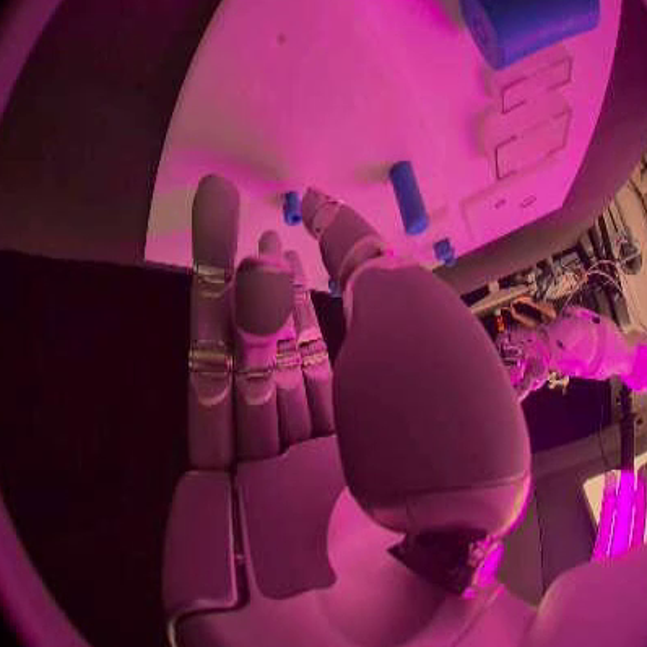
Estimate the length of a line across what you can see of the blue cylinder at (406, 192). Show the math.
Real size ≈ 4.2 cm
Edge pixels: (396, 163), (420, 234)
Size in pixels = sqrt((420 - 396)^2 + (234 - 163)^2) = 75 px
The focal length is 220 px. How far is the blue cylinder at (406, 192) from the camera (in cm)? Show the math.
Depth = focal length * real size / size in pixels = 220 * 4.2 / 75 = 12.3 cm
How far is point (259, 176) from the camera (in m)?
0.123
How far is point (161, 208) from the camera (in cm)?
11.1
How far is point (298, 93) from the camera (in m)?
0.086
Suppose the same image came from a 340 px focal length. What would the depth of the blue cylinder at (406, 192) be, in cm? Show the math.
Depth = focal length * real size / size in pixels = 340 * 4.2 / 75 = 19.0 cm
